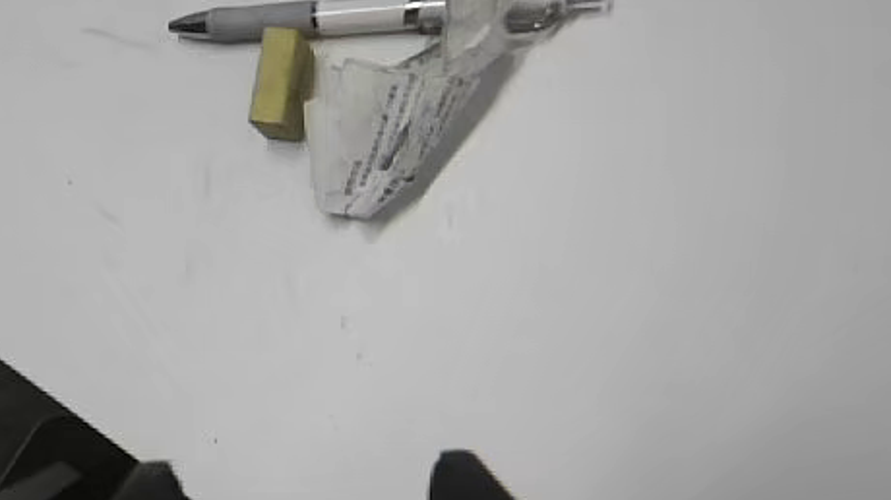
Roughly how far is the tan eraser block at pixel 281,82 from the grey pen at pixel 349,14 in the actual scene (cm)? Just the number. 3.6
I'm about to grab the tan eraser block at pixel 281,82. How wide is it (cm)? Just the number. 1.8
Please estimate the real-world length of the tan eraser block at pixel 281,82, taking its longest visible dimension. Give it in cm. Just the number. 3.4
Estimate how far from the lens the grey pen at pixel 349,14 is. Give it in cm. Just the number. 31.2
